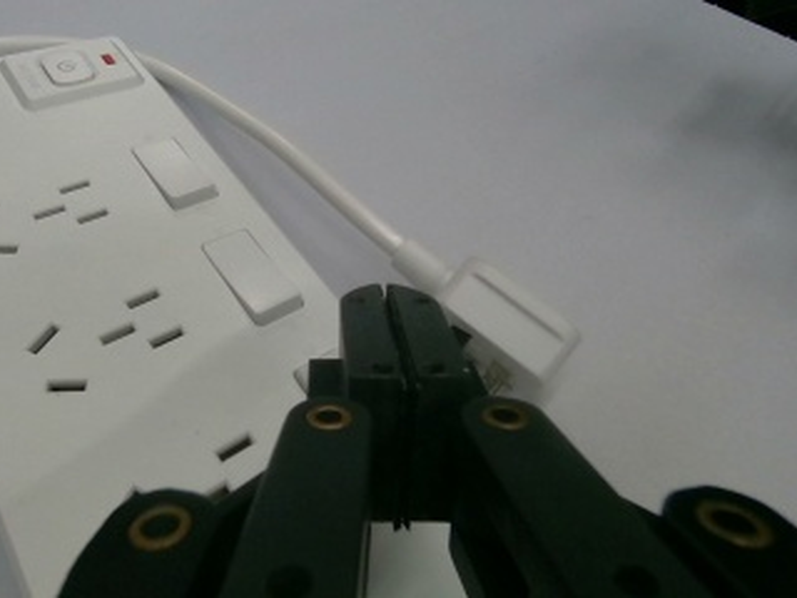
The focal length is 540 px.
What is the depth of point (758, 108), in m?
0.286
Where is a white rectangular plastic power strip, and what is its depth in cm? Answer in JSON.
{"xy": [128, 305], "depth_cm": 12.9}
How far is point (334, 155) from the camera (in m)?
0.211
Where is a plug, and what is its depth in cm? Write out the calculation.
Pixel: (524, 340)
Endpoints: (394, 258), (551, 372)
Apparent size = √((551 − 394)² + (372 − 258)²) = 194 px
Physical size ≈ 5.1 cm
Depth = focal length × physical size ÷ apparent size = 540 × 5.1 ÷ 194 = 14.2 cm
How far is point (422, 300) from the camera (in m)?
0.104
